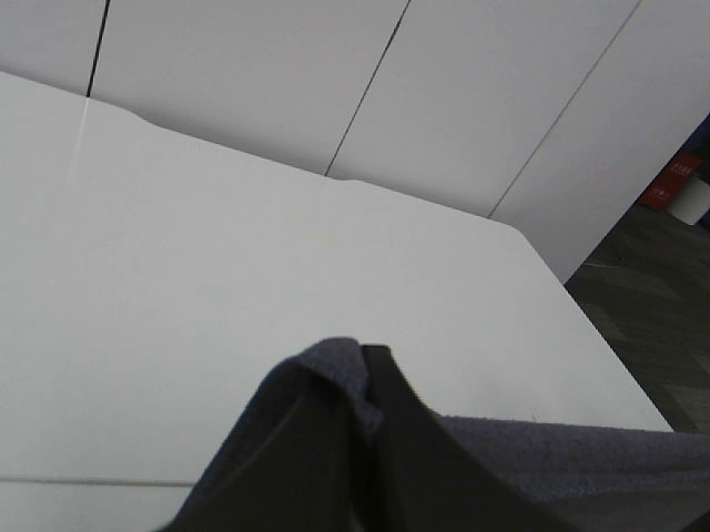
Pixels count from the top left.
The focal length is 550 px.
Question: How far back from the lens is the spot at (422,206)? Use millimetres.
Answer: 1036

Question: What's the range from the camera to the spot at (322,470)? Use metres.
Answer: 0.072

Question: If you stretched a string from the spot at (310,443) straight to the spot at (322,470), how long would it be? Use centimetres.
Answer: 0.8

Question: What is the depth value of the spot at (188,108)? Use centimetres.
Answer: 88.7

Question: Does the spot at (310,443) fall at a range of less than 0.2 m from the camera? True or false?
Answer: true

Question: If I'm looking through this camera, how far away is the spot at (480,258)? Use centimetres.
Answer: 96.7

